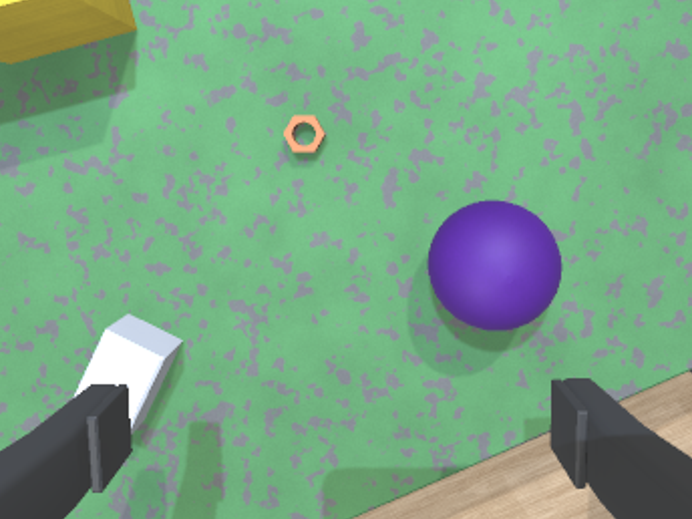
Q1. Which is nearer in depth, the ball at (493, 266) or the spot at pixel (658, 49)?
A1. The ball at (493, 266) is nearer.

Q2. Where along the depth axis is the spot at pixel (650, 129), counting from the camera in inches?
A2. It's 7.5 in away.

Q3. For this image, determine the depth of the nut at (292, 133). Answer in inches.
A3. It's roughly 7.5 in from the lens.

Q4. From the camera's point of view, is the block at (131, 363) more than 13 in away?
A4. No

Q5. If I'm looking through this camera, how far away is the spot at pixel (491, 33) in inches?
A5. 7.3 in or so.

